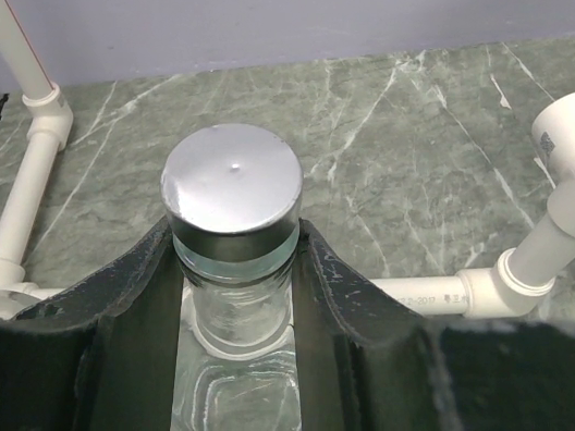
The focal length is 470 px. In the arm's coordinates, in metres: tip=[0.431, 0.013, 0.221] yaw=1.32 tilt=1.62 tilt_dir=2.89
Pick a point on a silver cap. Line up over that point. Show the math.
Silver cap: at (233, 169)
Going straight down, the gripper lands at: (243, 227)
Gap right in the picture ≈ 0.003 m
Gap up in the picture ≈ -0.014 m (as if seen from straight overhead; perspective puts the point's pixel above the landing spot)
Picture right, in the arm's axes = (cos(yaw), sin(yaw)) = (cos(1.32), sin(1.32)) = (0.248, 0.969)
Picture up, in the arm's axes = (-sin(yaw), cos(yaw)) = (-0.969, 0.248)
Move = gap right * picture right + gap up * picture up = 0.003 * (0.248, 0.969) + (-0.014) * (-0.969, 0.248) = (0.014, -0.001) m
Goal = tip + move = (0.431, 0.013) + (0.014, -0.001) = (0.445, 0.012) m
Distance to move = sqrt(0.014^2 + (-0.001)^2) = 0.014 m
Lined up before the move (within 0.02 m)? 0.014 < 0.02, so yes
